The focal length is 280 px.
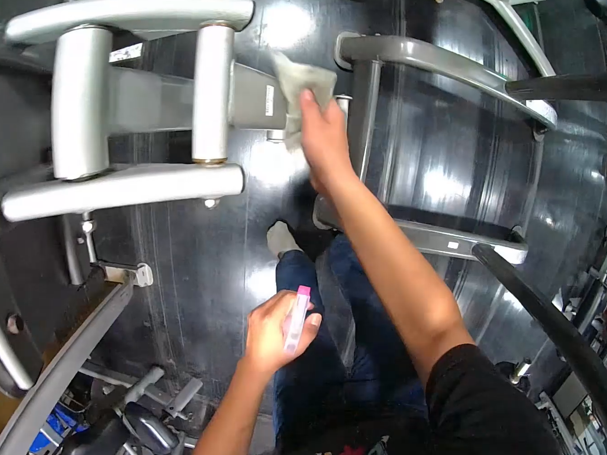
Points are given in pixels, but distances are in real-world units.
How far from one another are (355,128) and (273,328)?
0.72 m

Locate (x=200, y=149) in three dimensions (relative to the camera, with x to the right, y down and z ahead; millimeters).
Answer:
(-102, -79, 258)

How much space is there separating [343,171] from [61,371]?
886 millimetres

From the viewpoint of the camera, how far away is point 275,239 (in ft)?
3.49

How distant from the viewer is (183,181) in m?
0.25

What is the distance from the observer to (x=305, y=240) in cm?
111.9

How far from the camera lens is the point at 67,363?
0.53m

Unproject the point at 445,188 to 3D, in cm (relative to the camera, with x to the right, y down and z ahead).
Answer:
(59.6, -16.6, 105.1)

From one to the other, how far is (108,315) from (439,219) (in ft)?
4.50

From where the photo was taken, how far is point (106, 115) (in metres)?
0.20

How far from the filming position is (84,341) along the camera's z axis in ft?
2.04

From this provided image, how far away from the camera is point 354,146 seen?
872mm

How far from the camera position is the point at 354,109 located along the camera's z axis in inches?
33.53

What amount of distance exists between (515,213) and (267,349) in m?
1.35

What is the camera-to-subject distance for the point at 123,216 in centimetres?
101.2

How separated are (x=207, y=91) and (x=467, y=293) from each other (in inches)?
57.98

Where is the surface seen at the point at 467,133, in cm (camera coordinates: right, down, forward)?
(70.3, -39.7, 98.5)

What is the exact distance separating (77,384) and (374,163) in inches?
108.64
